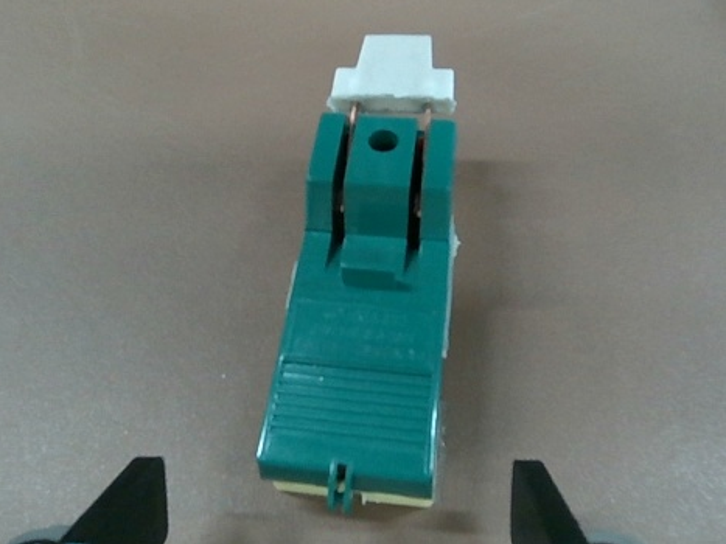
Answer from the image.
### Which lies at a shorter distance from the camera: the spot at 698,278 or the spot at 280,495?
The spot at 280,495.

### At what distance from the camera does the spot at 67,27 appear? Spell it out.
Two hundred ninety-two millimetres.

### Range to the spot at 70,347? Spell it out.
One hundred ninety-nine millimetres.

### How distant is the spot at 38,510 from the spot at 70,347? Spell it out.
Fifty-one millimetres.

